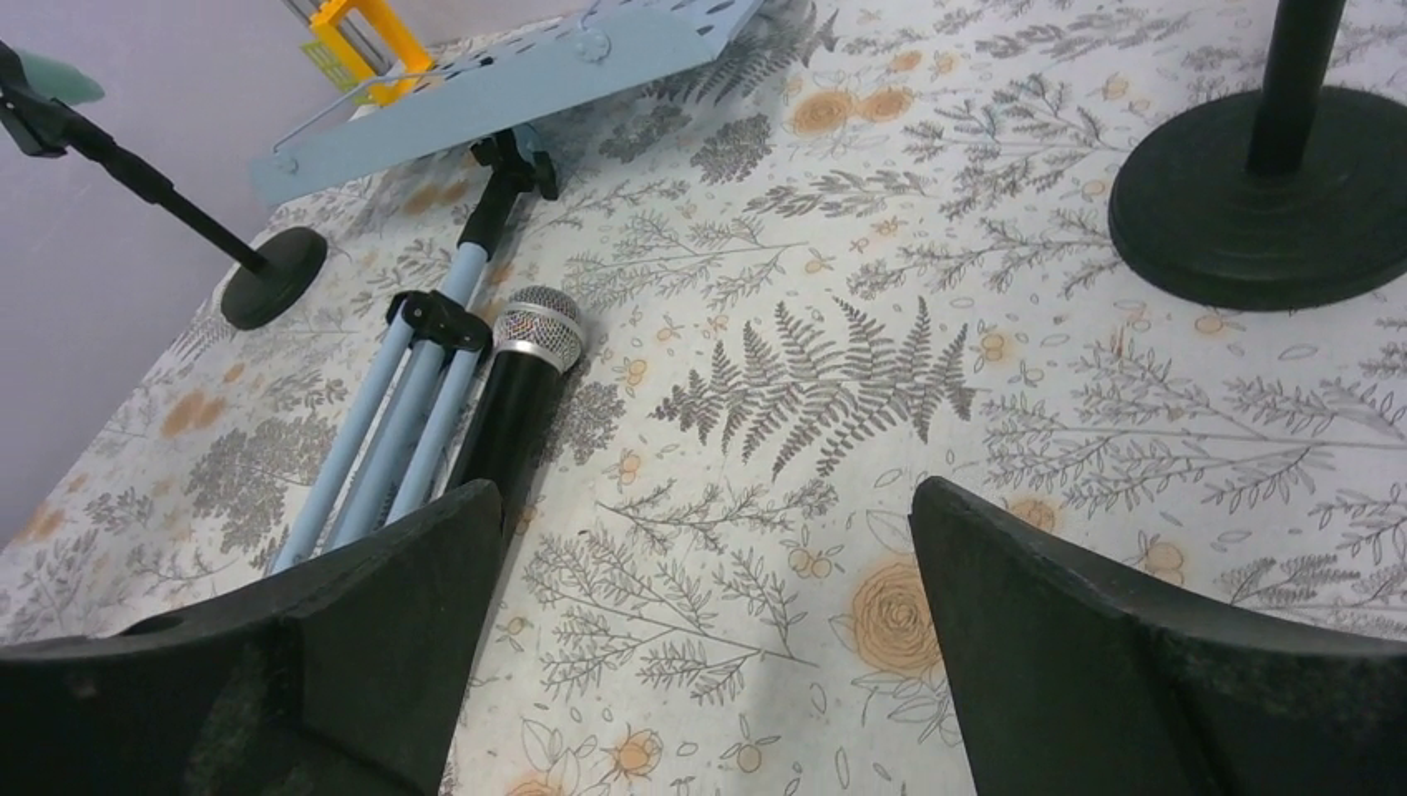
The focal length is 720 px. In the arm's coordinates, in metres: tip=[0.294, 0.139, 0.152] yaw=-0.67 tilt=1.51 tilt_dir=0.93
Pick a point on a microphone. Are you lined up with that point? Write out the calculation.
Microphone: pixel (540, 339)
Spot straight below the gripper: (881, 674)
Error right in the image: about -0.147 m
Error up in the image: about 0.178 m
Image right, in the arm's axes = (cos(yaw), sin(yaw)) = (cos(-0.67), sin(-0.67)) = (0.784, -0.621)
Image up, in the arm's axes = (-sin(yaw), cos(yaw)) = (0.621, 0.784)
Move = error right * image right + error up * image up = -0.147 * (0.784, -0.621) + 0.178 * (0.621, 0.784) = (-0.005, 0.231) m
New position = tip + move = (0.294, 0.139) + (-0.005, 0.231) = (0.289, 0.370) m
Distance to move = sqrt((-0.005)^2 + 0.231^2) = 0.231 m
Lined up (within 0.02 m)? 0.231 >= 0.02, so no
